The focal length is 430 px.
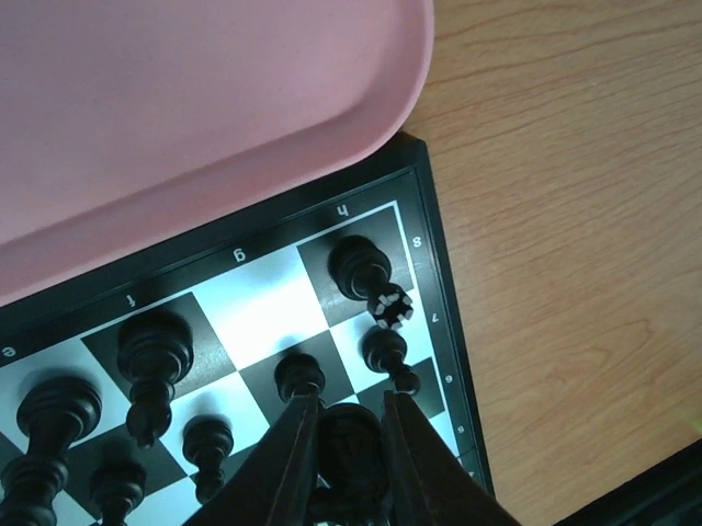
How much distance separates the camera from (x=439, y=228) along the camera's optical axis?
0.453 feet

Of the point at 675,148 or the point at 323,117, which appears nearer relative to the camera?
the point at 323,117

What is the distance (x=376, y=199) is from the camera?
4.95 inches

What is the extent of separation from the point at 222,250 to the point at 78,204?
0.129 ft

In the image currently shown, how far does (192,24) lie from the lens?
0.346 feet

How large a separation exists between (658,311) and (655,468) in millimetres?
156

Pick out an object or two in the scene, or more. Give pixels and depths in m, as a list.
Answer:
- board [436,287]: 0.147 m

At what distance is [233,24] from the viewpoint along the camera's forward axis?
10.8 cm

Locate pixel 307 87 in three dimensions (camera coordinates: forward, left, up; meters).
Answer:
(0.120, 0.011, 0.050)

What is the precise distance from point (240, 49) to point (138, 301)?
72 mm

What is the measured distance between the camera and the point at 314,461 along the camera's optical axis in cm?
8.5

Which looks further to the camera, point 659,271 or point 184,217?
point 659,271

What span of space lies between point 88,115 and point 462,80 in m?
0.108

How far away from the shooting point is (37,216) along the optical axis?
0.111m

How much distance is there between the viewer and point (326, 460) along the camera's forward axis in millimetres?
89

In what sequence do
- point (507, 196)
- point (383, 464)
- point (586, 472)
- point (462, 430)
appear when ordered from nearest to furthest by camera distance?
point (383, 464)
point (507, 196)
point (462, 430)
point (586, 472)

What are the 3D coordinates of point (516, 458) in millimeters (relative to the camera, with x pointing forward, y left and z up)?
(238, -94, -108)

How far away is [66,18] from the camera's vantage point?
0.097m
